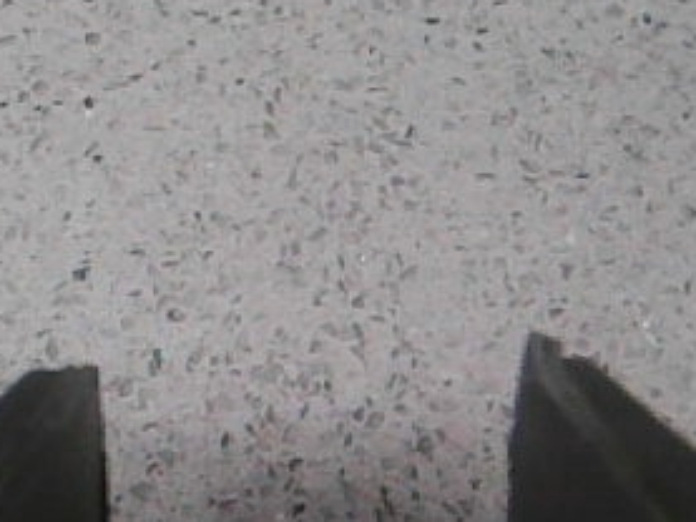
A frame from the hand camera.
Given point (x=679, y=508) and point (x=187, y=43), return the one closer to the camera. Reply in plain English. point (x=679, y=508)
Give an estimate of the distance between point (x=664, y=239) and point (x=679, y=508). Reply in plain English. It comes to 12.8 cm.
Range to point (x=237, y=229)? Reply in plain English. Depth: 20.6 cm.
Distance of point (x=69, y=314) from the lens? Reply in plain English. Looks like 19.7 cm.
